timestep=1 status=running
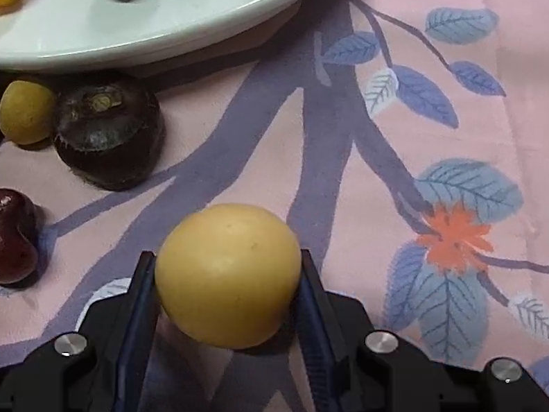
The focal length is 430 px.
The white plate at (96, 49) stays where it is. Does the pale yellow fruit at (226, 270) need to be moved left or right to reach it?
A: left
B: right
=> A
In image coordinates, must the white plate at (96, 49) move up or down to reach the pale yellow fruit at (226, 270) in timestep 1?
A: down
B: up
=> A
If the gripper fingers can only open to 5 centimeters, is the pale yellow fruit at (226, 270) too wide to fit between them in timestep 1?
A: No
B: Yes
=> A
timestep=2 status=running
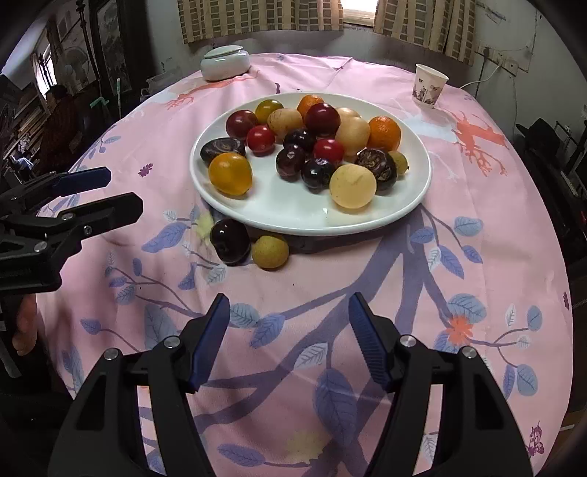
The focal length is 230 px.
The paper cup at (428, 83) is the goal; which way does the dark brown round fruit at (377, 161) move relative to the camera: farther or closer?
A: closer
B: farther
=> B
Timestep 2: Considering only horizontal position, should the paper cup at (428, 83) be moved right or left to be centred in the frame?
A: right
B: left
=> B
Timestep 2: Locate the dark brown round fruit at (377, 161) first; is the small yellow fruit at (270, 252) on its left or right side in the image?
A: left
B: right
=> A
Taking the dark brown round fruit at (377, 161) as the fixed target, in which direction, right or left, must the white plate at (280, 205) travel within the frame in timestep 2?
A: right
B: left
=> A
